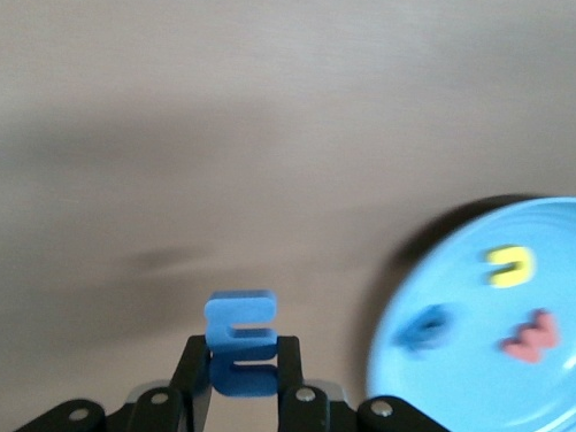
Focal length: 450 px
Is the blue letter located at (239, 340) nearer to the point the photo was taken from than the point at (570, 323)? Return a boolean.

True

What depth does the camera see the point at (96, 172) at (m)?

It's about 0.223 m away.

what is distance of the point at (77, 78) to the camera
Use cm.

Roughly 21.0 cm from the viewpoint.

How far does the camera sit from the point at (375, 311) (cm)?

Close to 27.0 cm.

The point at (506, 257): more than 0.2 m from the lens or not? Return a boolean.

True

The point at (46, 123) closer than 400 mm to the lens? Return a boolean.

True

